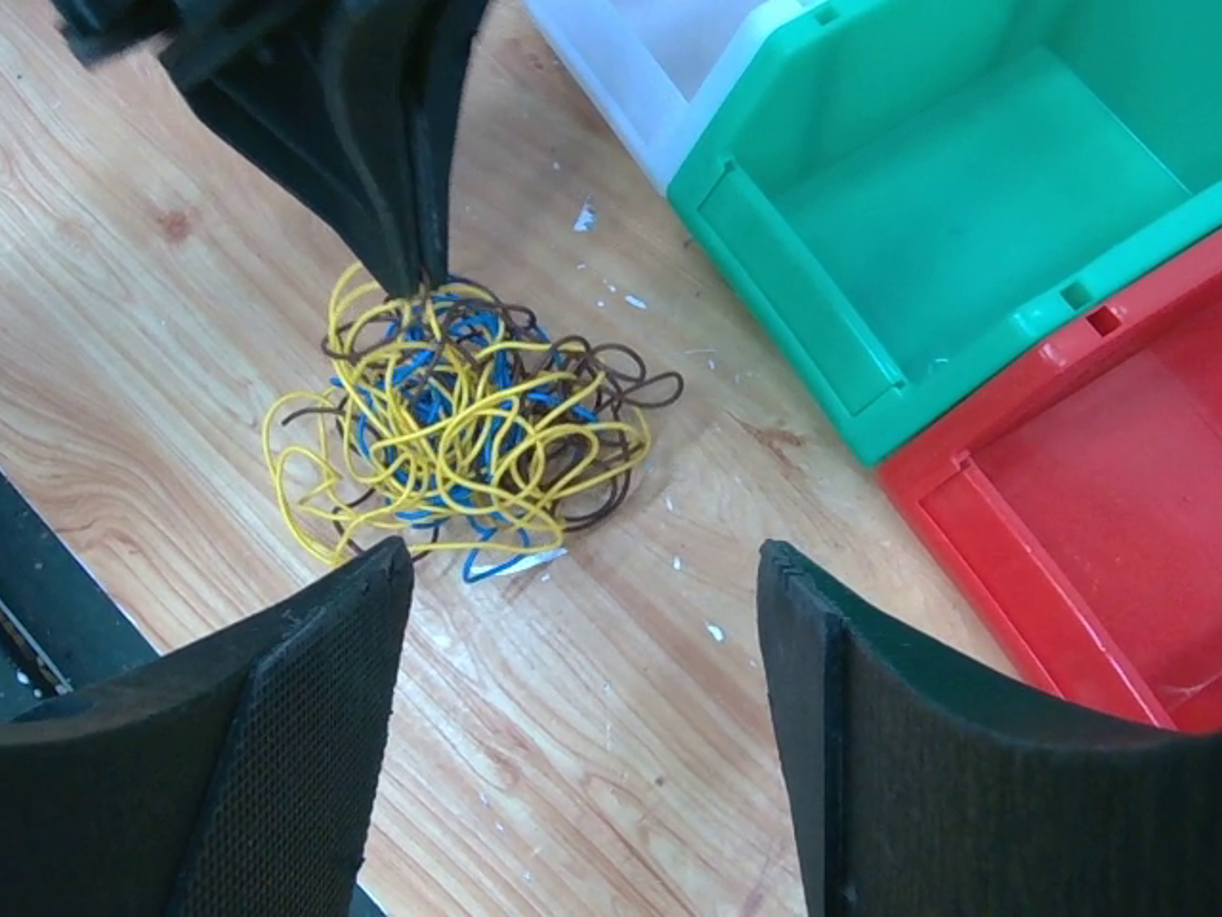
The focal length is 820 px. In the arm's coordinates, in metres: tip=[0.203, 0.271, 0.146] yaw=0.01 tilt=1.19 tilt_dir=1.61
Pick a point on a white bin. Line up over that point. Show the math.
White bin: at (623, 48)
Spot straight below the gripper: (635, 638)
Gap right in the picture ≈ 0.000 m
Gap up in the picture ≈ 0.202 m
Picture right, in the arm's axes = (cos(yaw), sin(yaw)) = (cos(0.01), sin(0.01)) = (1.000, 0.010)
Picture up, in the arm's axes = (-sin(yaw), cos(yaw)) = (-0.010, 1.000)
Move = gap right * picture right + gap up * picture up = 0.000 * (1.000, 0.010) + 0.202 * (-0.010, 1.000) = (-0.002, 0.202) m
New position = tip + move = (0.203, 0.271) + (-0.002, 0.202) = (0.201, 0.473) m
Distance to move = sqrt((-0.002)^2 + 0.202^2) = 0.202 m
Already lined up (within 0.02 m)? 0.202 >= 0.02, so no
